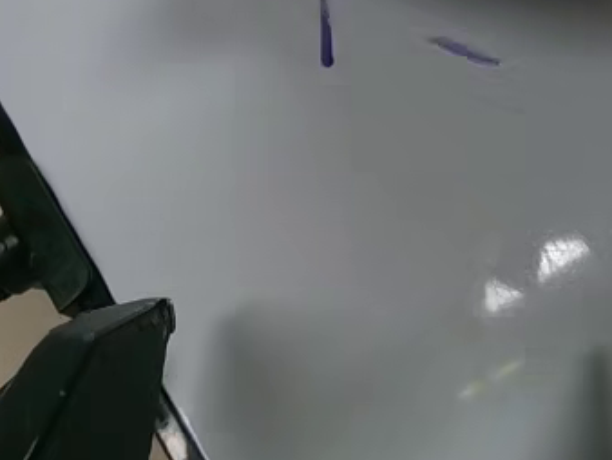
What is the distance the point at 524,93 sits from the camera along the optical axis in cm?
13.2

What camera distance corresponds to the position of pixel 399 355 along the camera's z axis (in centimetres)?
11.7

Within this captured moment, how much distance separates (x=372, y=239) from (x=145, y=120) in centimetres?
4.9

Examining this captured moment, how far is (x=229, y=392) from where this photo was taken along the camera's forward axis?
0.118 m

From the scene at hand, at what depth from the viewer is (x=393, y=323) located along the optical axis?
0.391 feet

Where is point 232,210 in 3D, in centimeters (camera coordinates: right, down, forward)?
(-1.3, -0.3, 13.0)

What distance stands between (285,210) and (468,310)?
3.7 centimetres

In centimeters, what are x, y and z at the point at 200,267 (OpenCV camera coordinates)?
(-1.8, 0.7, 12.7)

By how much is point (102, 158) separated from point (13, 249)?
0.91 inches

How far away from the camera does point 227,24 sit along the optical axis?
5.65 inches

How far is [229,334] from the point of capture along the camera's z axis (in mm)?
122

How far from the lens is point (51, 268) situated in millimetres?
126

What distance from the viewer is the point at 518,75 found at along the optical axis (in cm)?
13.4

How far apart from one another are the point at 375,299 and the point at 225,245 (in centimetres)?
2.8

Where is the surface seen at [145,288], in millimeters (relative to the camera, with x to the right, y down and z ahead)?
(-28, 10, 126)

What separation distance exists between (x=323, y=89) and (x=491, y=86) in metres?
0.032

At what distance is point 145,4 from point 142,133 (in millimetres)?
28

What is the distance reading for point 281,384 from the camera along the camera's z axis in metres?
0.118
